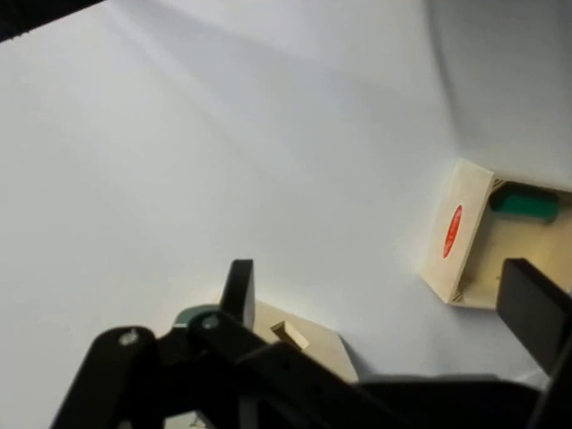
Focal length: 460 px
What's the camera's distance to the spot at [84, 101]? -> 375 mm
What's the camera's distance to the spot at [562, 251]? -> 459 mm
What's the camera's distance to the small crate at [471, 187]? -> 416 mm
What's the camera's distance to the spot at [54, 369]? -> 458 mm
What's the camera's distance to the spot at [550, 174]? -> 467 mm
